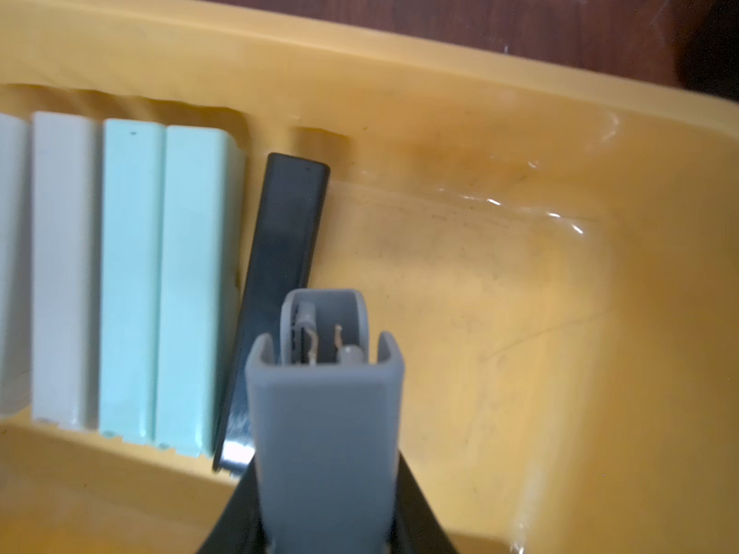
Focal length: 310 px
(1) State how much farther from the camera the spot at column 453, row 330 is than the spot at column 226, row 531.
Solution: By about 0.112 m.
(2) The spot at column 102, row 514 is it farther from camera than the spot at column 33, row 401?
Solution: yes
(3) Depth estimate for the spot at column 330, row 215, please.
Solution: Roughly 0.159 m.
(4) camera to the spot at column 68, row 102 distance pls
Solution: Somewhere near 0.132 m.
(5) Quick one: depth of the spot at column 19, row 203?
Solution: 0.121 m, roughly.
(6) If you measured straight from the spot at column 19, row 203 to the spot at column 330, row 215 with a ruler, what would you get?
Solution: Close to 0.142 m.
